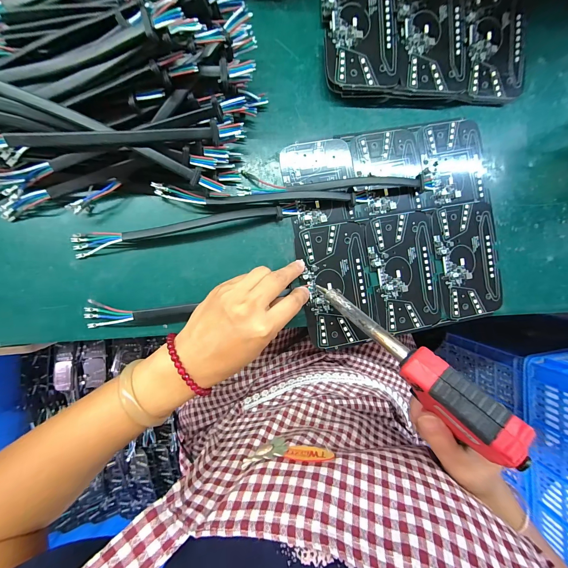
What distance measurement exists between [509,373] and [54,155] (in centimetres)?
103.3

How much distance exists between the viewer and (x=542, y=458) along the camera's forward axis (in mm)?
667

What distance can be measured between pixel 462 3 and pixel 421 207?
21.9 cm

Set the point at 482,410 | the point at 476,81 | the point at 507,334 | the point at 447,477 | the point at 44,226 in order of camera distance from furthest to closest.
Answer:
the point at 507,334 → the point at 476,81 → the point at 44,226 → the point at 447,477 → the point at 482,410

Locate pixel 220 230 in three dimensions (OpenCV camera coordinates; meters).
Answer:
(-0.067, -0.056, 0.270)

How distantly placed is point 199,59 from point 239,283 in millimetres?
188

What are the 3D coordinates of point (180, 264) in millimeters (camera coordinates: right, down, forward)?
(-104, -19, 259)

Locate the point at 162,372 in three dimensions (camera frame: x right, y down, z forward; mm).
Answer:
(-102, 74, 216)

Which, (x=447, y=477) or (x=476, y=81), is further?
(x=476, y=81)

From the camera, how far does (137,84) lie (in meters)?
0.205

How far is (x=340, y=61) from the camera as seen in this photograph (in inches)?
10.26

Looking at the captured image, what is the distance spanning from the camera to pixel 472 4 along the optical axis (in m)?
0.280

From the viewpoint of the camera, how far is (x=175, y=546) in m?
0.161

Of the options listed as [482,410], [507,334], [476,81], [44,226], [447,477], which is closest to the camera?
[482,410]

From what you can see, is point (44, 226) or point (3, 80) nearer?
point (3, 80)

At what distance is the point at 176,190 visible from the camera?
0.816 feet

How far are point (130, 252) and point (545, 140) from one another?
1.608 feet

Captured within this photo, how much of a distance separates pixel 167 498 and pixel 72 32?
346 mm

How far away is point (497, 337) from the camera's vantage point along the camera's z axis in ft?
3.233

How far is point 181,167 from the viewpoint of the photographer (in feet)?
0.731

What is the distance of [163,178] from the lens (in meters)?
0.242

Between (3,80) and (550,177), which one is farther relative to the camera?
(550,177)

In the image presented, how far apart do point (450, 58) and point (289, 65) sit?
0.173 m
